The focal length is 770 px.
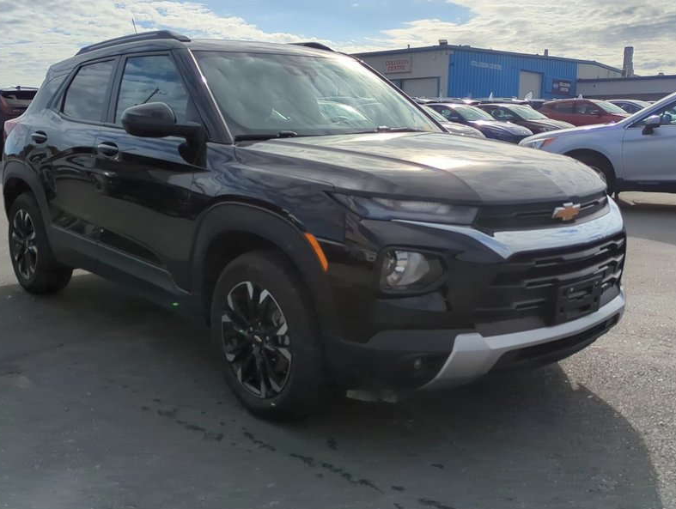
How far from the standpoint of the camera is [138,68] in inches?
175

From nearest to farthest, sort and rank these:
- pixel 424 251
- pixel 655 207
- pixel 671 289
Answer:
1. pixel 424 251
2. pixel 671 289
3. pixel 655 207

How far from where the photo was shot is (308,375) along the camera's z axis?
315cm

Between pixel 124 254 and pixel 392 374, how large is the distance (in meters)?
2.03

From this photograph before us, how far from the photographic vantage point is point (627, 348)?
4472mm

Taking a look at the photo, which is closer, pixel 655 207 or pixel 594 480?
pixel 594 480

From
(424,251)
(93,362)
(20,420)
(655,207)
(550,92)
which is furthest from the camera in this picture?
(550,92)

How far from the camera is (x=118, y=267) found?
4391 mm

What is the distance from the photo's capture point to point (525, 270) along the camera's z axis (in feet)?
9.80

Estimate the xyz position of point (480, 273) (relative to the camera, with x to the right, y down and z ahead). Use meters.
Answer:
(0.54, 0.07, 2.90)

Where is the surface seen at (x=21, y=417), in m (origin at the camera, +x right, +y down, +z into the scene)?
(-1.48, 0.76, 3.55)

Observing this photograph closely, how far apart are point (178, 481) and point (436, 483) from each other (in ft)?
3.27

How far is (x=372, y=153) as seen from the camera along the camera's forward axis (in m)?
3.44

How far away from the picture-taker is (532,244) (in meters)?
3.02

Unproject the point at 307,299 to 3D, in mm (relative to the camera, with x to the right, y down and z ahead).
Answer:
(-124, 184, 3158)

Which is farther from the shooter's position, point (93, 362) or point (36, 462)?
point (93, 362)

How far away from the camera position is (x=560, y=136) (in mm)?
11093

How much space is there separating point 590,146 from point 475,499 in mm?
8639

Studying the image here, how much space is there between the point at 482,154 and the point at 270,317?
125 cm

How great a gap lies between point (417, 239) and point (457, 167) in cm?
50

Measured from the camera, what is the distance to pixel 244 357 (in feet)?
11.6

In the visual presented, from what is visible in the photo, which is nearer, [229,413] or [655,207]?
[229,413]

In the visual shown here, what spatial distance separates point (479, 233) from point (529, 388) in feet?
4.20
